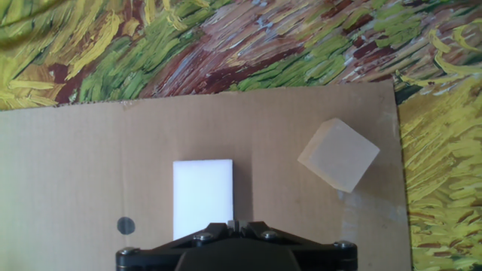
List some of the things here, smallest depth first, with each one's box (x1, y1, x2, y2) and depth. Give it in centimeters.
- beige cube: [298, 118, 380, 193], 37.0 cm
- white rectangular block: [173, 160, 233, 239], 39.0 cm
- brown cardboard sheet: [0, 82, 411, 271], 42.3 cm

